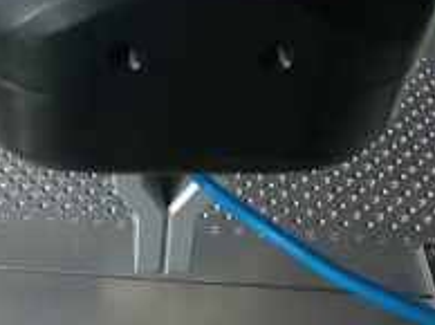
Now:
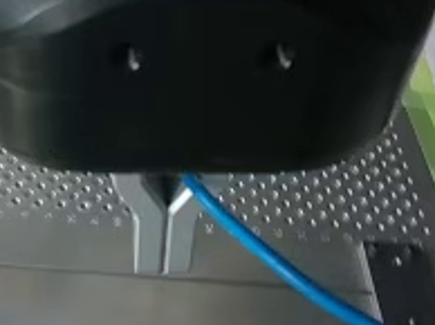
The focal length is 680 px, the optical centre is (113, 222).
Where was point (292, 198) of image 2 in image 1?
[347, 200]
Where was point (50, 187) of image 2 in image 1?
[99, 192]
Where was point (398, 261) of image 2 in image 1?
out of view
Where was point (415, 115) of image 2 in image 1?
out of view
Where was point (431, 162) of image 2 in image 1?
out of view
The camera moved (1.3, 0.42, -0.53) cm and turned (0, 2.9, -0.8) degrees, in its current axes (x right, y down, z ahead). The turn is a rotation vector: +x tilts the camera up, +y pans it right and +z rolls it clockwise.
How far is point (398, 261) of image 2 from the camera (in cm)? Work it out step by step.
Match in image 1: out of view, so can't triangulate
Estimated depth ≈ 57.2 cm
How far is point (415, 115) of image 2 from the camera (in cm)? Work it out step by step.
Match in image 1: out of view, so can't triangulate
Estimated depth ≈ 70.8 cm
